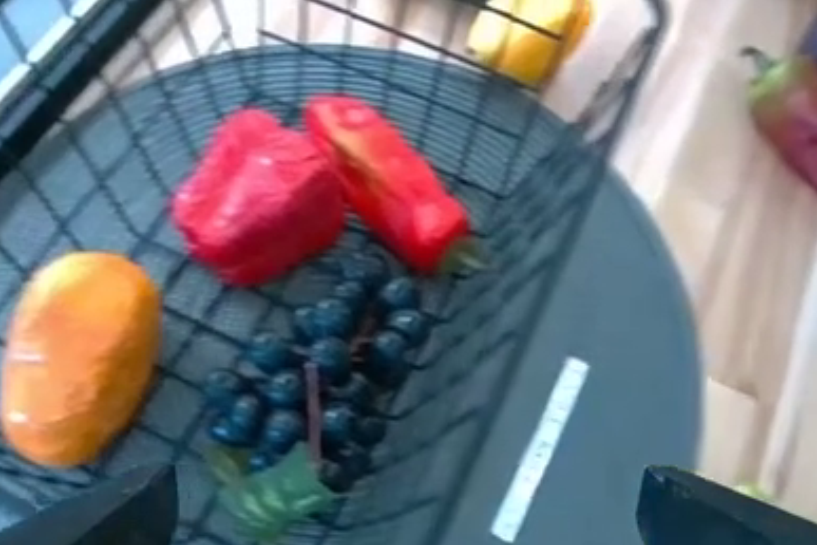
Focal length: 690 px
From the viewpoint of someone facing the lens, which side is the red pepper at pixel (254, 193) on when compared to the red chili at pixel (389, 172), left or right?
Right
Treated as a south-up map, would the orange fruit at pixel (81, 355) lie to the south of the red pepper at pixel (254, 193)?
No
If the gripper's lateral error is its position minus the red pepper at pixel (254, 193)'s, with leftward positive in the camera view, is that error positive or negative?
Negative
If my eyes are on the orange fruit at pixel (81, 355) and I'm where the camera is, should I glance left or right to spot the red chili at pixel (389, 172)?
Right
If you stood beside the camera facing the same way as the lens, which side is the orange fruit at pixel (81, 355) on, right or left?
Left
